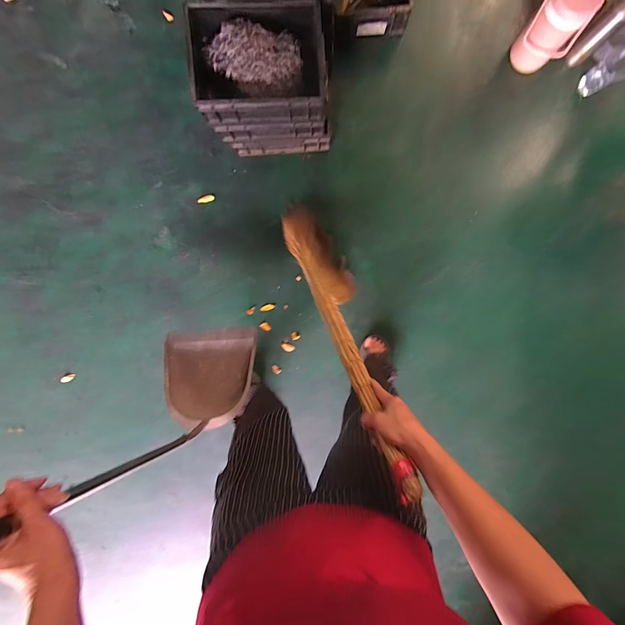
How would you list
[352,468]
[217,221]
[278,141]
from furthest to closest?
1. [217,221]
2. [278,141]
3. [352,468]

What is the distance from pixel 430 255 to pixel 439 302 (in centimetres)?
17.9

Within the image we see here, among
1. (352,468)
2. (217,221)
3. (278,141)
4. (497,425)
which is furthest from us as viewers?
(497,425)

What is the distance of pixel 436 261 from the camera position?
112.1cm

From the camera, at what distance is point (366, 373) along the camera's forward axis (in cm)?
57.2

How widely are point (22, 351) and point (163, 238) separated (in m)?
0.677

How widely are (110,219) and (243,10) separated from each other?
2.737 feet

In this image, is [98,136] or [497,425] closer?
[98,136]

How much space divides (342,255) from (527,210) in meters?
0.710

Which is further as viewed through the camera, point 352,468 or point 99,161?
point 99,161

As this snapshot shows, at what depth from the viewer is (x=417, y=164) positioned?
109.0 cm

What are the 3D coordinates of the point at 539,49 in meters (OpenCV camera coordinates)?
(0.729, -0.840, 0.945)

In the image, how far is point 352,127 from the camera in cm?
107.9

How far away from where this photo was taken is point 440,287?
1131mm

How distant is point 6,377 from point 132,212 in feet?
2.571

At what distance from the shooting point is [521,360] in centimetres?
133.6

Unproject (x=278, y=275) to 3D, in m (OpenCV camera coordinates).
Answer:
(-0.123, -0.142, 1.185)

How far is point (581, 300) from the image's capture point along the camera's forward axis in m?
1.211

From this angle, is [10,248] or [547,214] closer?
[547,214]

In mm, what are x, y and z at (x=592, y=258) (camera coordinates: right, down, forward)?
(1088, -211, 1152)

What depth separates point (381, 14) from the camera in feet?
3.269

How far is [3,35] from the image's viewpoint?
46.34 inches

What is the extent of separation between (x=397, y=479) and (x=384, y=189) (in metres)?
0.973
